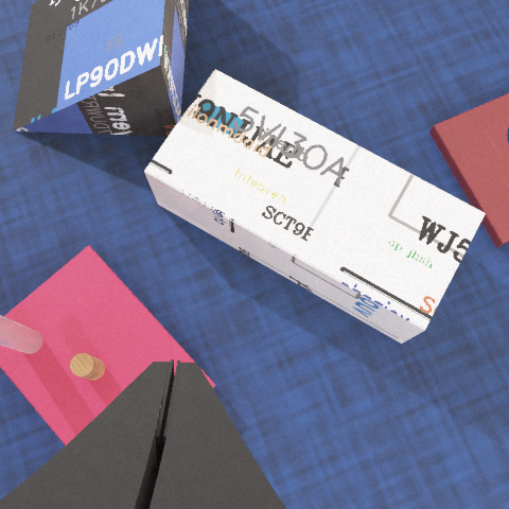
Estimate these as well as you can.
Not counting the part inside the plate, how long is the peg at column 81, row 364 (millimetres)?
20
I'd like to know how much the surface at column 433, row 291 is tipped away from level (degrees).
0
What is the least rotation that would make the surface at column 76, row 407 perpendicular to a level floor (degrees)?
90
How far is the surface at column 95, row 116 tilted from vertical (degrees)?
0
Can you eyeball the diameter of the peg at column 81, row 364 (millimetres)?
9
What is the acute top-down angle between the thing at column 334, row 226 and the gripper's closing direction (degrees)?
29
